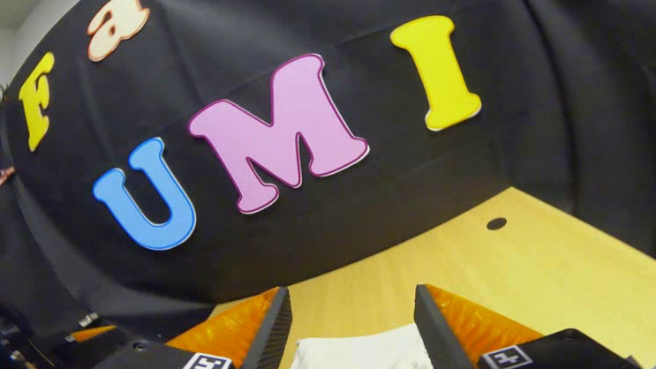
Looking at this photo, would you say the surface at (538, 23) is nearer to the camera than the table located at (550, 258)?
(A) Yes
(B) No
B
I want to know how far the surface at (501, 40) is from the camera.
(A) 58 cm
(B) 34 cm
A
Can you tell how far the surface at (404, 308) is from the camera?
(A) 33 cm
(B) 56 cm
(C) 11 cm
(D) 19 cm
B
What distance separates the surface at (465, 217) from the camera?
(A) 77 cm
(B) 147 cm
A
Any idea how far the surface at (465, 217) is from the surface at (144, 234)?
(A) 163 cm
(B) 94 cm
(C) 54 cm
B
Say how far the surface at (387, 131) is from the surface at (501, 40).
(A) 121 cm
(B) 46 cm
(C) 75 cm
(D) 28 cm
B
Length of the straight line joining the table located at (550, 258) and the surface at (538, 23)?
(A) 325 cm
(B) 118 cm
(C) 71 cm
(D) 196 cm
C
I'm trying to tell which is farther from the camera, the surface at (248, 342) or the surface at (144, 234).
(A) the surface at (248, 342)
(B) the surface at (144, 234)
B
